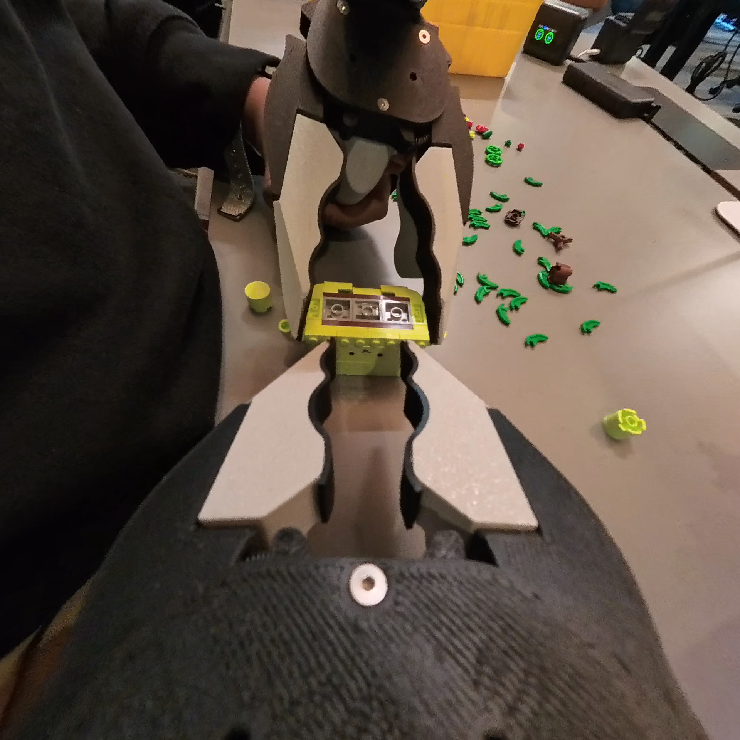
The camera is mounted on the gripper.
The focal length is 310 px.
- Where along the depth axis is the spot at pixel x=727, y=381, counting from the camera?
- around 8.8 in
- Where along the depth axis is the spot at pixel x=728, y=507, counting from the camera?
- around 7.0 in
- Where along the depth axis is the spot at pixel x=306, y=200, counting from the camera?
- around 5.7 in
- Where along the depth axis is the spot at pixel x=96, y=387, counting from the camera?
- around 4.6 in
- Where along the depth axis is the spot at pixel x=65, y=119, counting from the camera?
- around 5.2 in
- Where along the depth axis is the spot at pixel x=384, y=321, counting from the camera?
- around 6.5 in
